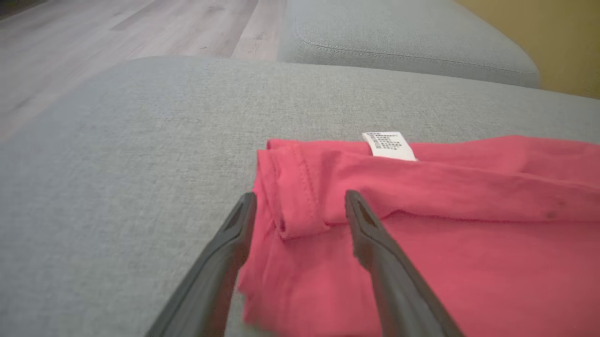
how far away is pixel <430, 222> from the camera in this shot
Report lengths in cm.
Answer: Its depth is about 12.4cm.
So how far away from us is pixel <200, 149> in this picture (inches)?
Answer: Close to 6.3in.
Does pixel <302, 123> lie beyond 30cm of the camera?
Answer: no
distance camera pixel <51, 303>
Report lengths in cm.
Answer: Pixel <51, 303> sits about 9.6cm away.
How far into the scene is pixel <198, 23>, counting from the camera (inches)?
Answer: Around 52.4in.
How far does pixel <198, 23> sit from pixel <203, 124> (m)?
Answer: roughly 1.544m
